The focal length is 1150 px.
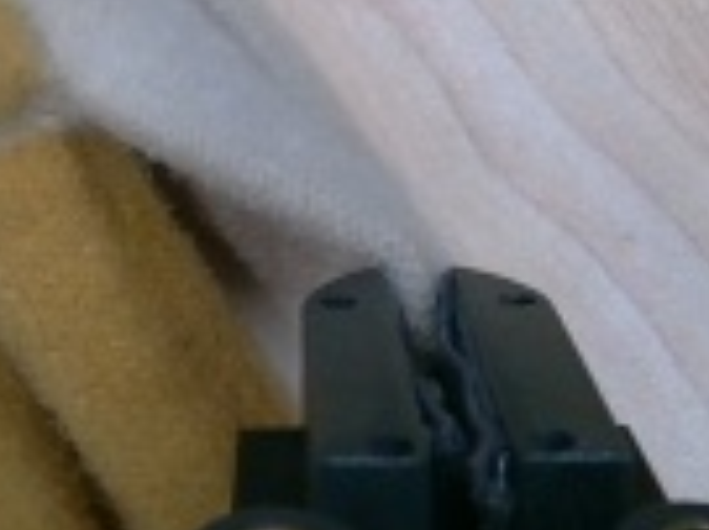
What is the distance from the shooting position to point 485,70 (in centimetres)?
18.3

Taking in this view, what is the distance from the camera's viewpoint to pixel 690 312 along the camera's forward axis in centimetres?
17.5

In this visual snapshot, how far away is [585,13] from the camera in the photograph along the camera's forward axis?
187 mm

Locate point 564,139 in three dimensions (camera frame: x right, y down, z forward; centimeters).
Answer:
(3.3, -2.0, 18.1)

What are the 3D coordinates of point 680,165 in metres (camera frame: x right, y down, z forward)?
(0.051, -0.016, 0.181)

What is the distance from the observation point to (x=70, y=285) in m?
0.097

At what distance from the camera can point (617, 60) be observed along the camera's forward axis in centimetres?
18.5

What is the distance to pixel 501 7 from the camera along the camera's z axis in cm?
18.6

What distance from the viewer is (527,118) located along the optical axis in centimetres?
18.1

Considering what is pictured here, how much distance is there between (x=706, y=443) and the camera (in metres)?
0.169

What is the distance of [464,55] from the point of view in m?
0.183
